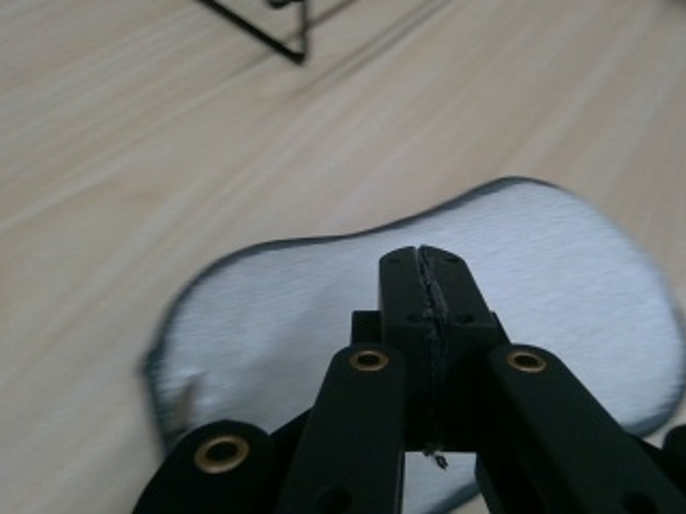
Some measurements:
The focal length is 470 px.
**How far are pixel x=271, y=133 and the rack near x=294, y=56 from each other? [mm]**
roughly 49 millimeters

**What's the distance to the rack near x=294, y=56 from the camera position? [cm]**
roughly 21.6 centimeters

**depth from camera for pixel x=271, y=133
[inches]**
roughly 7.6 inches

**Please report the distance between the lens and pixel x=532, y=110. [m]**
roughly 0.215 meters

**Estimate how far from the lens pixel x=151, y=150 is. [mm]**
roughly 182 millimeters

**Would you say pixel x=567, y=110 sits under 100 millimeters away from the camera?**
no

